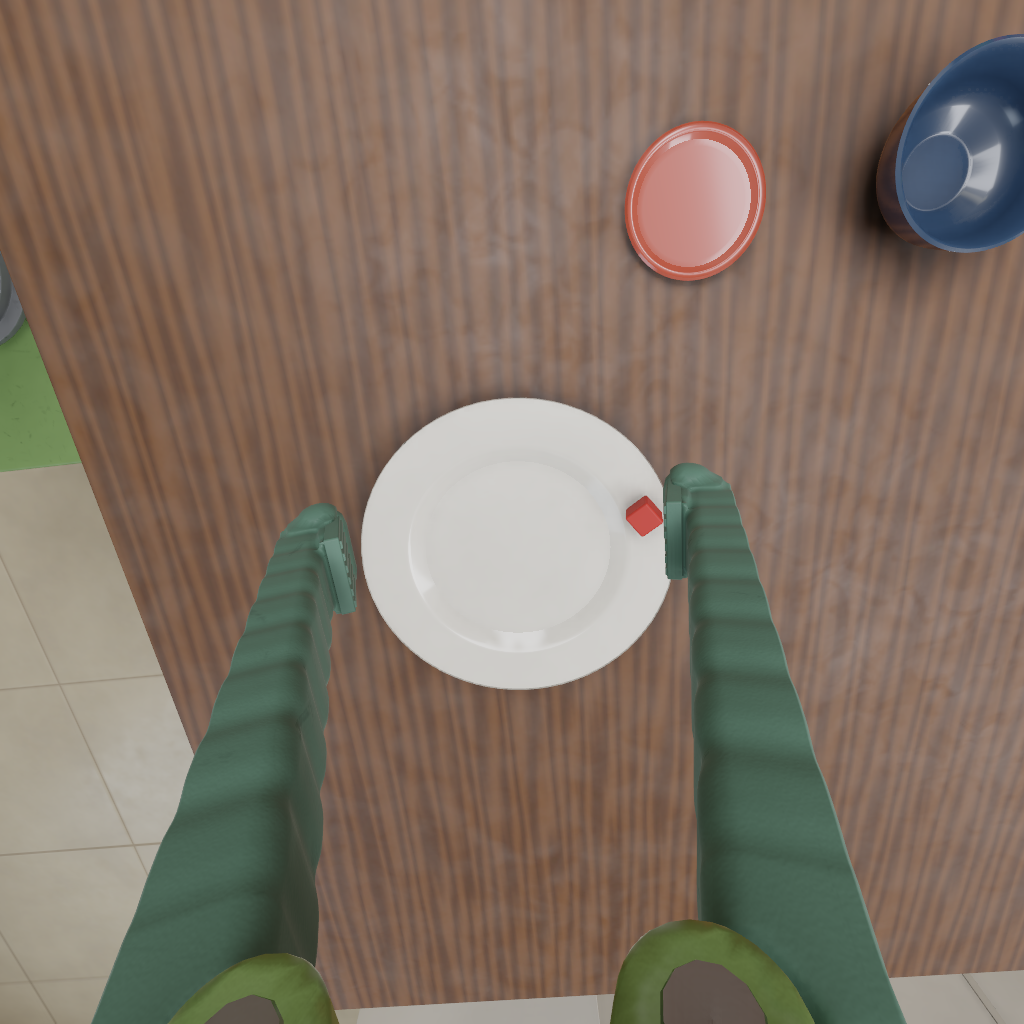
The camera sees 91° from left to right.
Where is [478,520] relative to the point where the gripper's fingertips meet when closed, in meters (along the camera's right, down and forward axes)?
(-0.025, 0.001, 0.189)

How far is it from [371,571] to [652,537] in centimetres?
23.6

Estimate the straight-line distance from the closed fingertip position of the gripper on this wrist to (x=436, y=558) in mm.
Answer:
213

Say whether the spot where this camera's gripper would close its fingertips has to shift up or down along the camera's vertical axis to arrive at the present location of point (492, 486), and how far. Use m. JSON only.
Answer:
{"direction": "up", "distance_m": 0.027}

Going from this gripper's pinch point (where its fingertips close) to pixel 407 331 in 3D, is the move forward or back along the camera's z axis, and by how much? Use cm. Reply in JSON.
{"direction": "forward", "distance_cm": 14.8}

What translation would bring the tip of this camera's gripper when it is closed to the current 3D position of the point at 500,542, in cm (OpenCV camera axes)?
(-0.7, 2.0, 19.5)

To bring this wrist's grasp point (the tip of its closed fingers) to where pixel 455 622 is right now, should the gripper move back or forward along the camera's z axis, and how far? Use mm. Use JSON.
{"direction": "forward", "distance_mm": 213}

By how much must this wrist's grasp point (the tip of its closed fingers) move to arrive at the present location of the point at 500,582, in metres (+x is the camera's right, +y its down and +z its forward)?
(-0.007, 0.056, 0.207)

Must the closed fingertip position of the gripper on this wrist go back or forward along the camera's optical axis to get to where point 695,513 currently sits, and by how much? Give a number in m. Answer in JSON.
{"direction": "back", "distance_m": 0.053}

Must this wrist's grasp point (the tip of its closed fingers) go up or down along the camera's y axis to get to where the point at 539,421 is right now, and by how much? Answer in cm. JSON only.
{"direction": "up", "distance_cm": 7.5}

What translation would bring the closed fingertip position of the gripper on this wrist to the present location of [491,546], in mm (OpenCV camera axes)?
(-15, 24, 196)

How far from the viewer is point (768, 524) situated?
16.77 inches

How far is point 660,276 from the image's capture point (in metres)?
0.368

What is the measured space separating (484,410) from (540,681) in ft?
0.809

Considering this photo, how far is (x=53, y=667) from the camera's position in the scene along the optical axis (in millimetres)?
1381

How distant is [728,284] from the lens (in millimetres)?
369

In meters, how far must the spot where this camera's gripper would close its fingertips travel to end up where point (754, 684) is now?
0.151

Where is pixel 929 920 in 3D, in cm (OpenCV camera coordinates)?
(47.2, 46.1, 57.0)

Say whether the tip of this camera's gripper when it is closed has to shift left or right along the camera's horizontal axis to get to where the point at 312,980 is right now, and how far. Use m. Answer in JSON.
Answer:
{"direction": "left", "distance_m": 0.018}

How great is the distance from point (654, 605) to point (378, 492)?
0.249 meters
